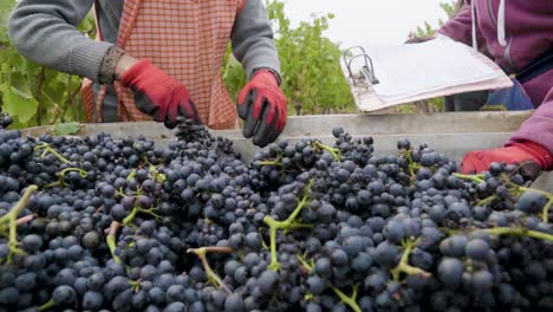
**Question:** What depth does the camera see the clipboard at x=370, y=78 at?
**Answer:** About 1334 mm.

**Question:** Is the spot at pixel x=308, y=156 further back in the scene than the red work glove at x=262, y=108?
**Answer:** nope

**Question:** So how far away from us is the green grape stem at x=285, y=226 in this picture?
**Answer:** Depth: 791 mm.

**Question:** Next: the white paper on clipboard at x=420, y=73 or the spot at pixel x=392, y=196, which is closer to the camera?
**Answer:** It looks like the spot at pixel x=392, y=196 is nearer.

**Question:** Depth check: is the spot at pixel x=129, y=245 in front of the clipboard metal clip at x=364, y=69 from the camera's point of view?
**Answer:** yep

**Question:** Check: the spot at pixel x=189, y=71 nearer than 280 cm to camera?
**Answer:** yep

